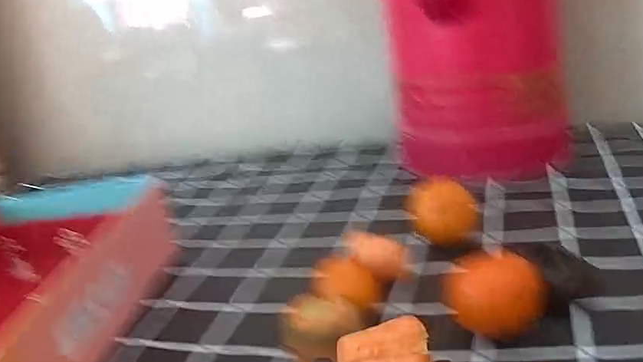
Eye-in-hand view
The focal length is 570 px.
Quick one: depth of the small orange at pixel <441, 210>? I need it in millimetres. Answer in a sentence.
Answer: The z-distance from the camera to the small orange at pixel <441, 210> is 326 mm.
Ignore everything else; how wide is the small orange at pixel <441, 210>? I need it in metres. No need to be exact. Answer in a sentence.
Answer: To grasp the small orange at pixel <441, 210>, the gripper must open about 0.04 m.
